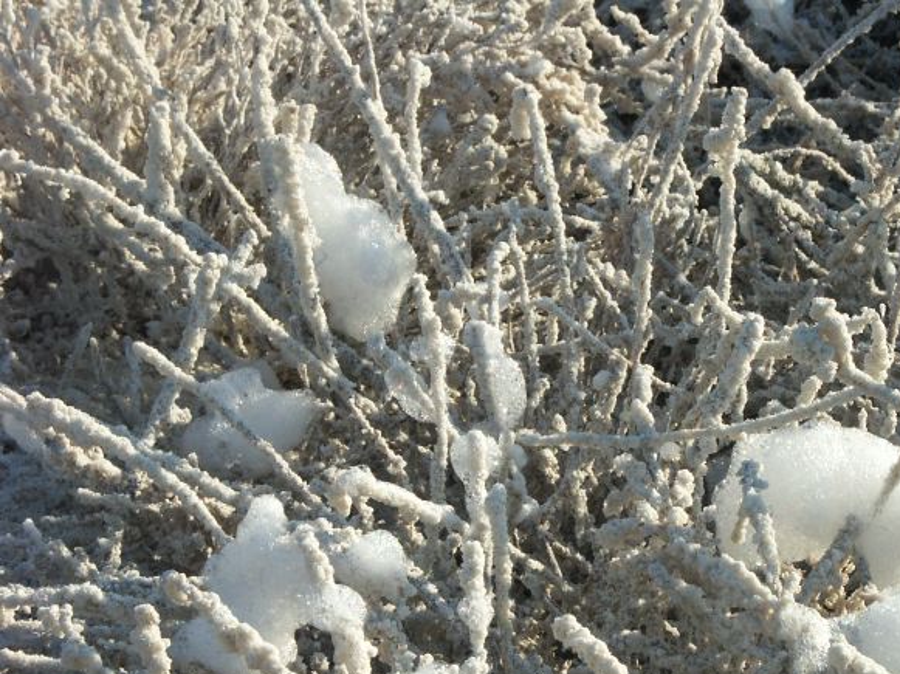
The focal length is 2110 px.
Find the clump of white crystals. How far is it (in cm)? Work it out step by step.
Location: (353, 251)
Endpoints: (312, 143), (383, 332)
Size in the image = √((383 − 312)² + (332 − 143)²) = 202 px
True size ≈ 7.9 cm
Distance from the camera = focal length × true size ÷ size in the image = 2110 × 7.9 ÷ 202 = 82.5 cm
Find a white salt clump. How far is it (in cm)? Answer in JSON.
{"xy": [846, 491], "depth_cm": 69.5}
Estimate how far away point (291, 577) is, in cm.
68.6
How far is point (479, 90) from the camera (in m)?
0.944
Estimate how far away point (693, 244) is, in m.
0.940
